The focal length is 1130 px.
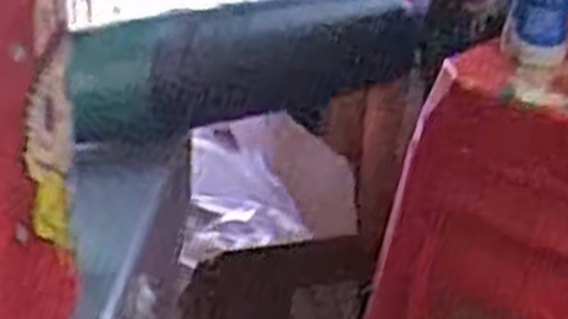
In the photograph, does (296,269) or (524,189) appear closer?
(524,189)

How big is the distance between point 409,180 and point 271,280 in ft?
1.242

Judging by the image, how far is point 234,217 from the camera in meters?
1.671

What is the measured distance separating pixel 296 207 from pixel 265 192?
58 mm

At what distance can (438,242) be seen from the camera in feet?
3.661

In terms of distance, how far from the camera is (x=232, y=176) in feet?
5.573

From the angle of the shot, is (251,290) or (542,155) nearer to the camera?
(542,155)

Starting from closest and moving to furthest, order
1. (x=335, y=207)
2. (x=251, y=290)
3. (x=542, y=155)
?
1. (x=542, y=155)
2. (x=251, y=290)
3. (x=335, y=207)

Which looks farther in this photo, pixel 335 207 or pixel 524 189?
pixel 335 207

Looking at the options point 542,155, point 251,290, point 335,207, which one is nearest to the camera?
point 542,155

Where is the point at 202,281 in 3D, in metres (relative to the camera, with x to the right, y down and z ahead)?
(-0.102, 0.154, 1.416)

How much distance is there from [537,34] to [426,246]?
0.238m

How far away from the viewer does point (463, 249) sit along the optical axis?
42.15 inches

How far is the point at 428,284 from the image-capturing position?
1109 millimetres

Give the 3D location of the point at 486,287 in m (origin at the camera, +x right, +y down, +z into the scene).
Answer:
(0.189, 0.119, 1.060)

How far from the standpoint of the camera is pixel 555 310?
1012mm

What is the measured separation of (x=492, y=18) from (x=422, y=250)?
0.425 metres

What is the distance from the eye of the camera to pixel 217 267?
1.449 meters

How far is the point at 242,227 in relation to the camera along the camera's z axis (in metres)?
1.652

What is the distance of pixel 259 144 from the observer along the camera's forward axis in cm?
171.1

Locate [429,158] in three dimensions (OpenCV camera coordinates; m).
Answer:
(0.139, -0.001, 1.083)

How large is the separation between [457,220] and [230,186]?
2.221 ft

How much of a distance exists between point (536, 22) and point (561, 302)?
0.853 feet
